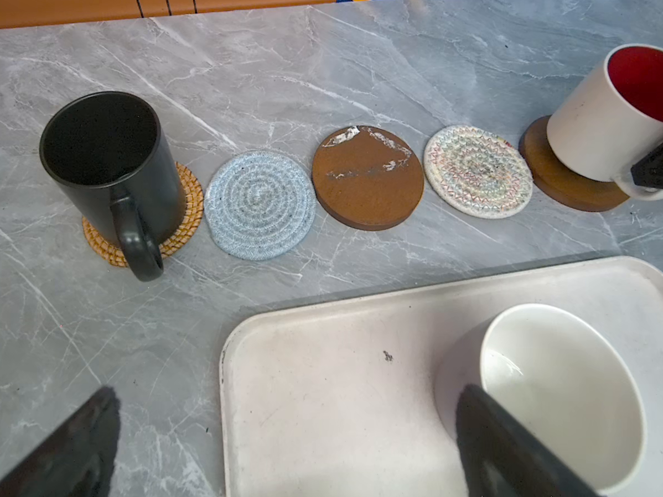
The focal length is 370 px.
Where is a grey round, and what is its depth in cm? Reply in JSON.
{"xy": [260, 203], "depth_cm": 34.8}
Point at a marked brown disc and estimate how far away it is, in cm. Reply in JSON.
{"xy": [367, 173], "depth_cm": 36.2}
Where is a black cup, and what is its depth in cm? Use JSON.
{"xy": [105, 150], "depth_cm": 31.4}
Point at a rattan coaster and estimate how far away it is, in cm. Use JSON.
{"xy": [193, 189], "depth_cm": 35.4}
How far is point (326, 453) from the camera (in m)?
0.256
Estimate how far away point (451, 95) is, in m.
0.434
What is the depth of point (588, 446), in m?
0.214
